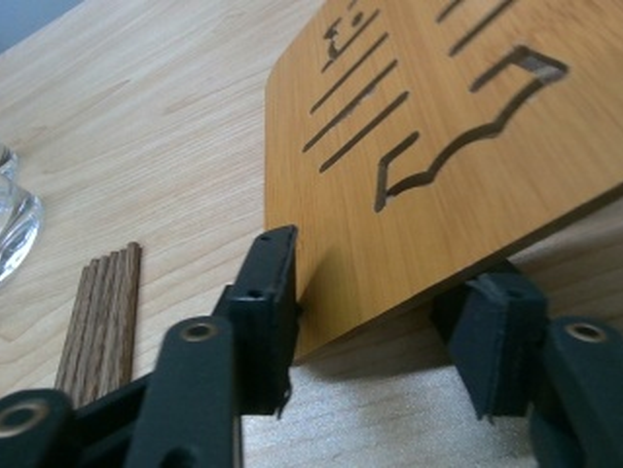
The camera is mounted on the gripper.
- depth reading for the coaster at column 466, row 117: 7.7 centimeters
- additional distance the spot at pixel column 106, row 348 beyond the spot at pixel column 433, row 342: 4.9 centimeters
- sensor-to-chopsticks at column 102, row 312 distance: 16.4 centimeters
- camera range to the spot at pixel column 176, row 22: 28.0 centimeters
